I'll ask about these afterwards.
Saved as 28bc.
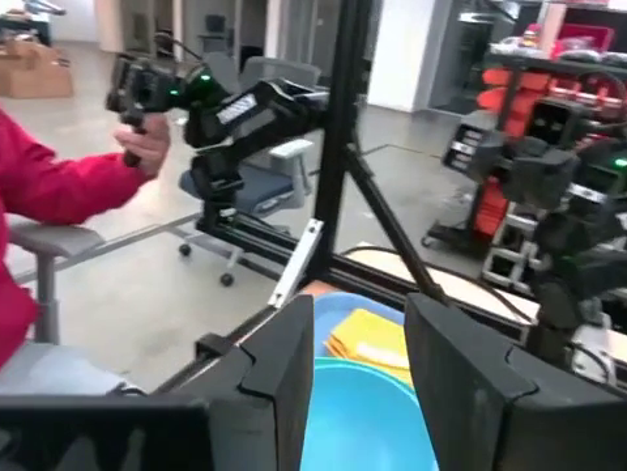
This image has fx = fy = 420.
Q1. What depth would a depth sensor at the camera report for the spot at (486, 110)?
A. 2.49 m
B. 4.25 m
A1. A

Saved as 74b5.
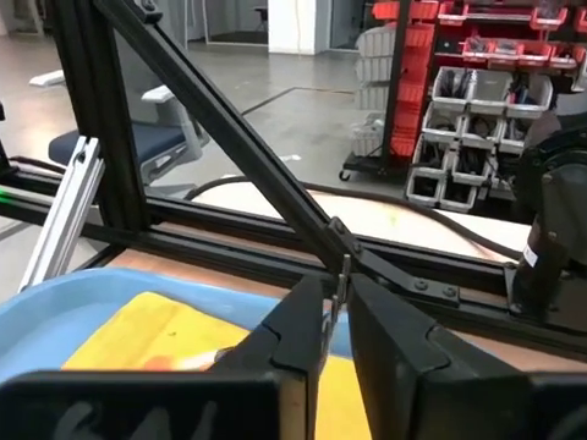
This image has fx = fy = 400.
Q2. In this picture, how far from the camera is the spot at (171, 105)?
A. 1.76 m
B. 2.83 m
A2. A

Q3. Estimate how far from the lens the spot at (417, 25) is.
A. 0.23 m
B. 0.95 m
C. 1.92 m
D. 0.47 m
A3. C

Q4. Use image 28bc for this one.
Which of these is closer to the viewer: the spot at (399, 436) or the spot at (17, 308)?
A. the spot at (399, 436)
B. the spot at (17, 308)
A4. A

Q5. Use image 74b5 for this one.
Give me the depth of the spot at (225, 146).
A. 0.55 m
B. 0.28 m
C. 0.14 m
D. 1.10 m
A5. B

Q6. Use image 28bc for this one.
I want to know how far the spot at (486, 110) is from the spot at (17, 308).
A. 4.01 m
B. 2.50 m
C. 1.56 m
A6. B

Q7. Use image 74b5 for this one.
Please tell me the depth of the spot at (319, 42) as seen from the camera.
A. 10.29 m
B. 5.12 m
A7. B

